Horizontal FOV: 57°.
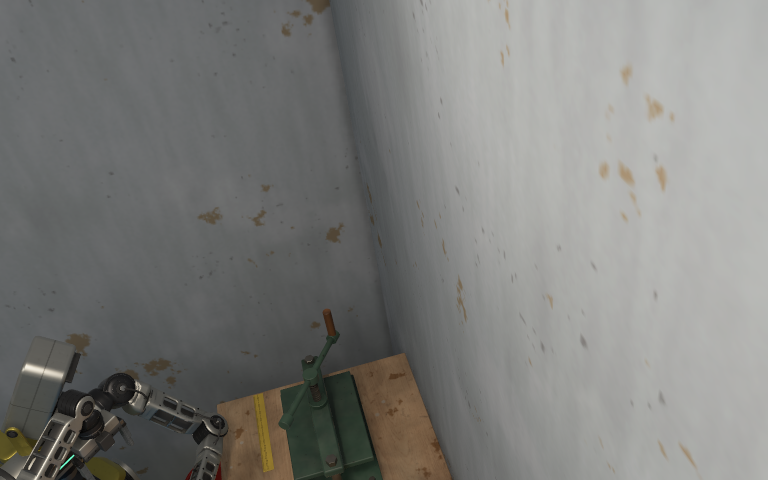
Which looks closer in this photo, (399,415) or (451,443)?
(451,443)

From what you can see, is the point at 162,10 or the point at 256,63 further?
the point at 256,63

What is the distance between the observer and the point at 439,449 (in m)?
2.096

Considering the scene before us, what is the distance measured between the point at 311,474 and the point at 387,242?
0.704 m

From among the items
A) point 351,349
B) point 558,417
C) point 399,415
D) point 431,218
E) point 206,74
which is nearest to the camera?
point 558,417

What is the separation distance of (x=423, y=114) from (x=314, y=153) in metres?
1.168

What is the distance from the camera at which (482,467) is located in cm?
147.9

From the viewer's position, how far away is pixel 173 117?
211.2 centimetres

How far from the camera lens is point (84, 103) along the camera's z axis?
202.4cm

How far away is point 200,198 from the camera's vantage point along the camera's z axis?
2.291 meters

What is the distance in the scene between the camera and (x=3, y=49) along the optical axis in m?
1.890

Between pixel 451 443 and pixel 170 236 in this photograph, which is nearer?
pixel 451 443

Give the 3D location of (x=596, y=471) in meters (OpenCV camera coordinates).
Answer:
(0.232, 0.253, 0.764)

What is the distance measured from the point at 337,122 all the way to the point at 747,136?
76.05 inches

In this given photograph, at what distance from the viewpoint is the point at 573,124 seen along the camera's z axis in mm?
595

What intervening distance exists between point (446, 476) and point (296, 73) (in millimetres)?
1273

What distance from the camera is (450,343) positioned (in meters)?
1.479

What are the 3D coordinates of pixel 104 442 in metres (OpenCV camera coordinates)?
(-0.647, 0.469, 1.622)

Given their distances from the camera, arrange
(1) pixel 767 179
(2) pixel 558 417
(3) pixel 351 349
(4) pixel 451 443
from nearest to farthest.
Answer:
1. (1) pixel 767 179
2. (2) pixel 558 417
3. (4) pixel 451 443
4. (3) pixel 351 349

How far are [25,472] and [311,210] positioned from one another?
1.217 meters

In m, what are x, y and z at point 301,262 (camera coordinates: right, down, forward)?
(-0.299, 0.082, 2.538)

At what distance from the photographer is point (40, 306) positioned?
238.0 cm

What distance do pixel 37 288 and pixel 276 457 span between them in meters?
0.986
